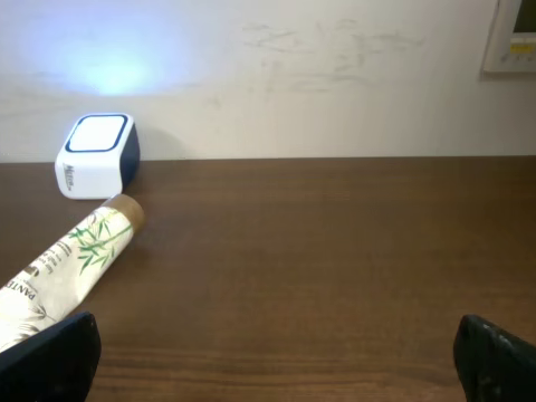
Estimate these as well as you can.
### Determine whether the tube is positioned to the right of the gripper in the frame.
Nope

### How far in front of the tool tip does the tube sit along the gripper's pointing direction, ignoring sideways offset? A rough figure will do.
17 cm

